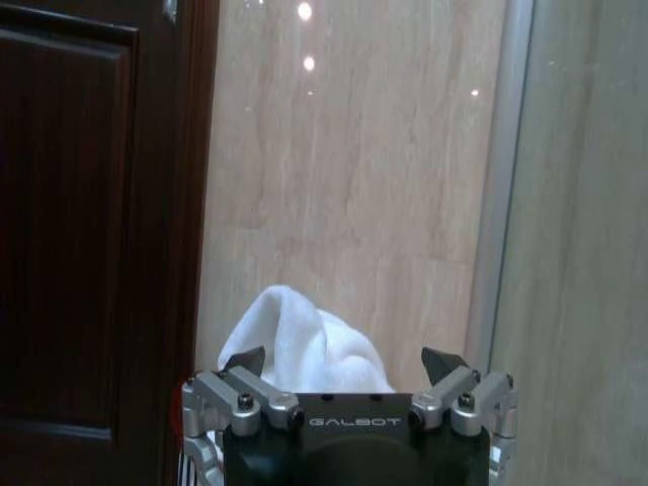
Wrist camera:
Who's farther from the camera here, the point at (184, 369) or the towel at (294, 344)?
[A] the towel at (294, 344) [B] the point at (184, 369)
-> B
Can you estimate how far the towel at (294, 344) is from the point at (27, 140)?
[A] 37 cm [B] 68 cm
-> B
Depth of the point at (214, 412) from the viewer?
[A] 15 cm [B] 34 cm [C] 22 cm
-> A
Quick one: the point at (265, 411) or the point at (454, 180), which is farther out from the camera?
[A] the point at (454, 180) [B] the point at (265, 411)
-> A
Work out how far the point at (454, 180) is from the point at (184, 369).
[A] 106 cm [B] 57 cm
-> B
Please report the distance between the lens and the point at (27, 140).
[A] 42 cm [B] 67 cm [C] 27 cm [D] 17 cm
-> B
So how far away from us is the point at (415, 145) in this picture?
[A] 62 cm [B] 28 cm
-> A
